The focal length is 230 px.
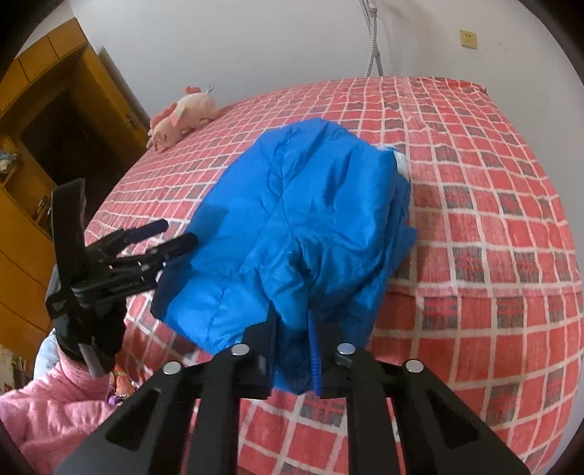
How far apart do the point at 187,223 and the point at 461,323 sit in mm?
436

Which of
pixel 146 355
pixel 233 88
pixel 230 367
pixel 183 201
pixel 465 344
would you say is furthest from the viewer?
pixel 233 88

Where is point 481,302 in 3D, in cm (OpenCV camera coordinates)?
(19.5, 5.5, 16.4)

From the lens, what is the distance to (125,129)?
141.3 cm

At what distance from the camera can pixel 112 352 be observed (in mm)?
169

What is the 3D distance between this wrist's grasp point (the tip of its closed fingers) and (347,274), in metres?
0.042

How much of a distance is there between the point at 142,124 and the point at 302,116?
6.183ft

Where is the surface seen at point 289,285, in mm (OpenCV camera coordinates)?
(-1, 21, 127)

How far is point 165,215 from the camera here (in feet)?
1.407

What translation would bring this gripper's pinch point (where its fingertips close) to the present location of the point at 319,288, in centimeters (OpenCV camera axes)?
(1.6, -1.2, 0.8)

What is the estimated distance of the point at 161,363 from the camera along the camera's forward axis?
237 millimetres

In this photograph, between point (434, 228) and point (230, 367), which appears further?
point (434, 228)

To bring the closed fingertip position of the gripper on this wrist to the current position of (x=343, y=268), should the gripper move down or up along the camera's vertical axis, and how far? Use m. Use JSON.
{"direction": "up", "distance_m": 0.024}

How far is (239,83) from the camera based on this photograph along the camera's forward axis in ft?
3.485

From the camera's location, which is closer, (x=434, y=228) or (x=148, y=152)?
(x=434, y=228)

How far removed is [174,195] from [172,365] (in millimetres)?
492

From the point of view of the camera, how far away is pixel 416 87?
0.446 metres

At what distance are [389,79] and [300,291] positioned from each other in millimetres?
772

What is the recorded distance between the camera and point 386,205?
154 millimetres

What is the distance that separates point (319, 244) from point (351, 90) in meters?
0.615

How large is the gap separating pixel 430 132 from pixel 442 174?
128mm

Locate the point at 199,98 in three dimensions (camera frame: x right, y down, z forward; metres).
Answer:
(-0.358, -0.579, 0.666)

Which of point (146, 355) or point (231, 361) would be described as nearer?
point (231, 361)

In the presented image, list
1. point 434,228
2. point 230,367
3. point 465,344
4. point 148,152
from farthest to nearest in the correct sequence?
point 148,152, point 434,228, point 465,344, point 230,367

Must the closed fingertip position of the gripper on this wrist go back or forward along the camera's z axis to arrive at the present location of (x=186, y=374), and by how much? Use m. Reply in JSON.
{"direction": "back", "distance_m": 0.065}

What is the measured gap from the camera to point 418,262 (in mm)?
213

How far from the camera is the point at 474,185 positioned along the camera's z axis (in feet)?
0.766
